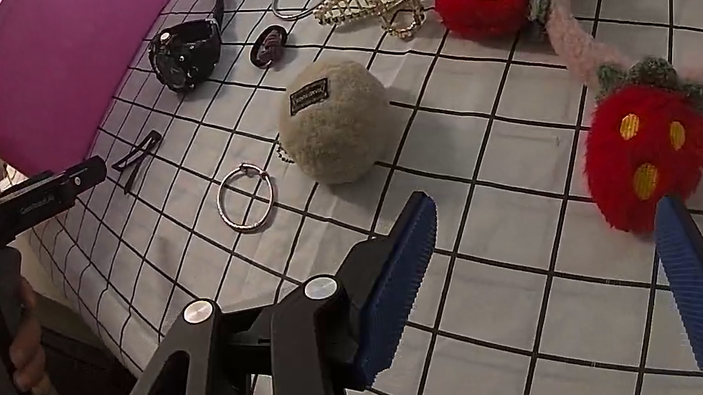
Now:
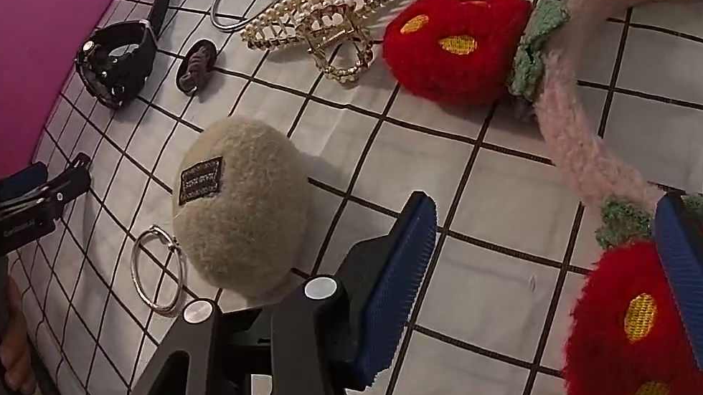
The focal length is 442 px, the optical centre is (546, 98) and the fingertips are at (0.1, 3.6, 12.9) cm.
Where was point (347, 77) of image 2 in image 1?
[406, 33]
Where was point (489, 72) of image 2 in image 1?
[515, 6]
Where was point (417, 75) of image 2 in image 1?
[464, 16]
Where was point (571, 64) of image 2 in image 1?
out of view
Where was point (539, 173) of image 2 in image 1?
[553, 74]
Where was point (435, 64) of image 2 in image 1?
[478, 6]
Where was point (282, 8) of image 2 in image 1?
out of view
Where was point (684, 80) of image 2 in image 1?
[646, 10]
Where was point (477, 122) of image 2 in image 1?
[506, 49]
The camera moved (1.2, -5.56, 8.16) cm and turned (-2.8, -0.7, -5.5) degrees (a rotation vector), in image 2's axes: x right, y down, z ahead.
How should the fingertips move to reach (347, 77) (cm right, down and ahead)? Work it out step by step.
Match in image 1: (406, 33)
Lens distortion: large, but it mostly cancels out here
Corrected for the turn = (406, 33) rotated by (2.8, 0.7, 5.5) degrees = (419, -2)
Parallax in y = -2 − 77 = -79 px
Pixels from centre = -2 − 98 = -100 px
Depth = (focal length × move down − pixels from centre × move ahead) / parallax = (442 × (-5.56) − (-100) × 8.16) / (-79) = (-2457.52 − (-816)) / (-79) = -1641.52 / (-79) = 20.8 cm
Right of the camera ≈ -10.1 cm
Down from the camera ≈ -1.1 cm
Offset = (right, down, depth) − fingertips = (-10.1, -1.1, 20.8) − (0.1, 3.6, 12.9) = (-10.2, -4.7, 7.9) cm
Between the fingers? no
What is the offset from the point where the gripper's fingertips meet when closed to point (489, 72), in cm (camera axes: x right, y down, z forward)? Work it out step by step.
Match in image 1: (515, 6)
Lens distortion: small
Corrected for the turn = (515, 6) rotated by (2.8, 0.7, 5.5) degrees = (530, -19)
Parallax in y = -19 − 72 = -91 px
Pixels from centre = -19 − 98 = -117 px
Depth = (focal length × move down − pixels from centre × move ahead) / parallax = (442 × (-5.56) − (-117) × 8.16) / (-91) = (-2457.52 − (-954.72)) / (-91) = -1502.8 / (-91) = 16.5 cm
Right of the camera = (x − centre x) × depth / focal length = (489 − 546) × 16.5 / 442 = -2.1 cm
Down from the camera = (y − centre y) × depth / focal length = (72 − 98) × 16.5 / 442 = -1.0 cm
Offset = (right, down, depth) − fingertips = (-2.1, -1.0, 16.5) − (0.1, 3.6, 12.9) = (-2.2, -4.6, 3.6) cm
Between the fingers? no
